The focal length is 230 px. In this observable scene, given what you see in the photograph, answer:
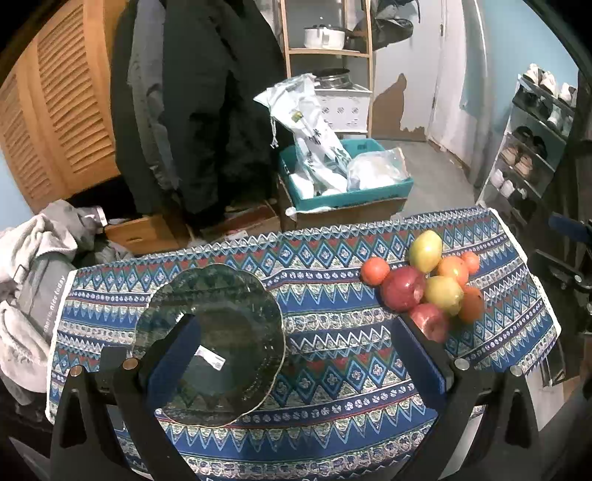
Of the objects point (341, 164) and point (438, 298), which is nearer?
point (438, 298)

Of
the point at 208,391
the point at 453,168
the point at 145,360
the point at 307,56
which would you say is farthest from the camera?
the point at 453,168

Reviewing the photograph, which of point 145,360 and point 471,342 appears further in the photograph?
point 471,342

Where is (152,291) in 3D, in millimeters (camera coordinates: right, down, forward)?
(-269, 80, 365)

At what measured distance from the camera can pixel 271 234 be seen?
0.419m

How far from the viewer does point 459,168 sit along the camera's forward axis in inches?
51.64

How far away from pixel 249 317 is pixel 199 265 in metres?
0.145

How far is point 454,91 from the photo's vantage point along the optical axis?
1.064m

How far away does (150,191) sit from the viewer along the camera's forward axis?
53.9 cm

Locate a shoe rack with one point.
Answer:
[529, 148]

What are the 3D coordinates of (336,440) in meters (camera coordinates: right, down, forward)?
(0.050, 0.228, 0.196)

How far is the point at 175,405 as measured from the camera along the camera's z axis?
23.3cm

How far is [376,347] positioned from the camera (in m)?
0.292

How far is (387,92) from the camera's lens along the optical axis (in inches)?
49.50

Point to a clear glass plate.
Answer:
(237, 296)

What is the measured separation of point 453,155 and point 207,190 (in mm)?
1820

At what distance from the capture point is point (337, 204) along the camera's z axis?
555mm

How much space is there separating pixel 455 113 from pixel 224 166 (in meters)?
1.736

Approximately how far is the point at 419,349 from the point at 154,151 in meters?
0.632
